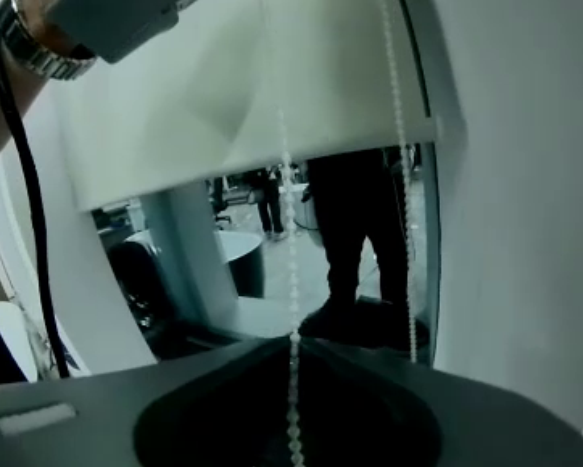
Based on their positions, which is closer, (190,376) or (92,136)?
(190,376)

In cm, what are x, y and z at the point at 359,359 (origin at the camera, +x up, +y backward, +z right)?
(-4.3, -7.6, 2.3)

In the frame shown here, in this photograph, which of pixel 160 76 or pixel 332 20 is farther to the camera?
pixel 160 76

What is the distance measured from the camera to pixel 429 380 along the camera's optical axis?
0.061 meters

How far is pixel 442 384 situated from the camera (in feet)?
0.191

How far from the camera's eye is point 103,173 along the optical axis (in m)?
0.385

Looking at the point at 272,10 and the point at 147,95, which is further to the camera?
the point at 147,95

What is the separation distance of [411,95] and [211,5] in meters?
0.232

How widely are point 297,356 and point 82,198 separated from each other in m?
0.618

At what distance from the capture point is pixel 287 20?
179 mm

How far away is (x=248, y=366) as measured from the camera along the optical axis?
0.256 ft

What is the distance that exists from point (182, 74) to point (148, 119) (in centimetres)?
8.7

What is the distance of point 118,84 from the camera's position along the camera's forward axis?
0.981 ft

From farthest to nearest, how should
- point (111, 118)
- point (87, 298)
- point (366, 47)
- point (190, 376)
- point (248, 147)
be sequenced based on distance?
point (87, 298) → point (111, 118) → point (248, 147) → point (366, 47) → point (190, 376)

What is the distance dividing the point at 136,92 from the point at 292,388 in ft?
1.294

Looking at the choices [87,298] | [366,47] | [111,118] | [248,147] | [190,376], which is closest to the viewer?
[190,376]

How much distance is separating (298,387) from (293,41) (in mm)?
253

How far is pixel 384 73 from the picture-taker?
0.167m

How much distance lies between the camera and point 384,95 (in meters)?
0.173

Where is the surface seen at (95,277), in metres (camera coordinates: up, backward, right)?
(-0.114, -0.526, -0.492)

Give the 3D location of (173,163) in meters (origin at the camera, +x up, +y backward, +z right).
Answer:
(0.089, -0.294, -0.153)

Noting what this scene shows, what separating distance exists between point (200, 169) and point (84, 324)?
54.5 centimetres

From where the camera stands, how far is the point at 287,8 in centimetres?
17.5
